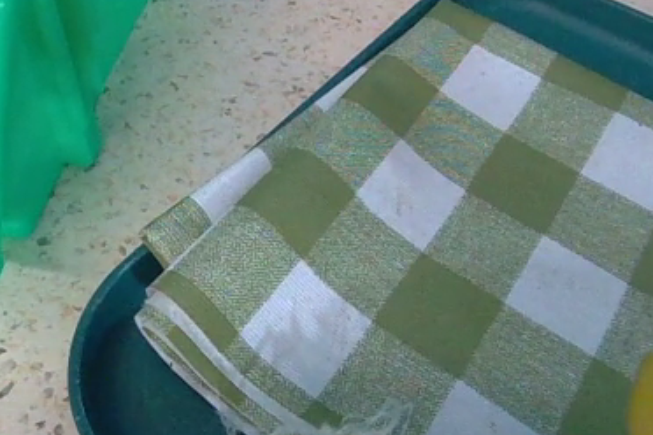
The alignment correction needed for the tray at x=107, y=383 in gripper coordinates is 42 millimetres to the left and 53 millimetres down.
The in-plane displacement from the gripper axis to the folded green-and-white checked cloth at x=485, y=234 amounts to 55 millimetres to the right and 35 millimetres down.
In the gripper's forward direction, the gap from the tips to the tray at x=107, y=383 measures 51 millimetres.
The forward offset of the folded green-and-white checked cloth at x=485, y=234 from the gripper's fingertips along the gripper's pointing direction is 88 millimetres.
